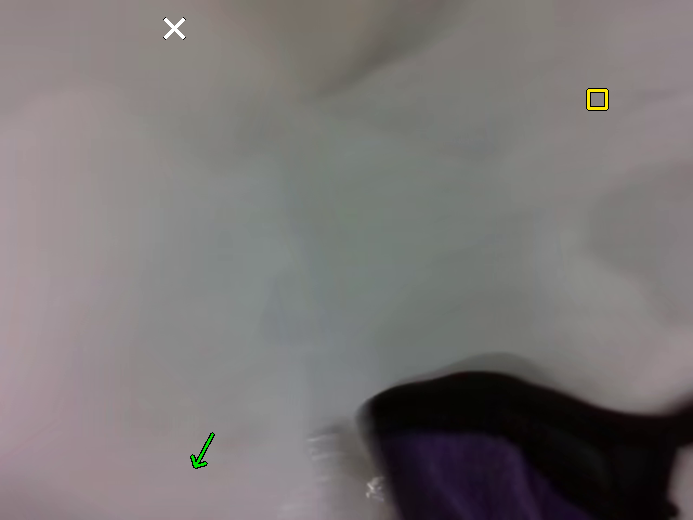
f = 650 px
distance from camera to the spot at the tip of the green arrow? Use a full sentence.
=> Relative to the camera, the spot at the tip of the green arrow sits at a depth of 245mm.
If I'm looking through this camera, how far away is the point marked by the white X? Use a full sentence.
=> The camera sees the point marked by the white X at a depth of 220mm.
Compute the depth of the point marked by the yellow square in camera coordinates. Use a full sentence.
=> From the lens, the point marked by the yellow square is about 228mm away.
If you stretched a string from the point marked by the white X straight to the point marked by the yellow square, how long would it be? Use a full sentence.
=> The point marked by the white X and the point marked by the yellow square are 145mm apart.
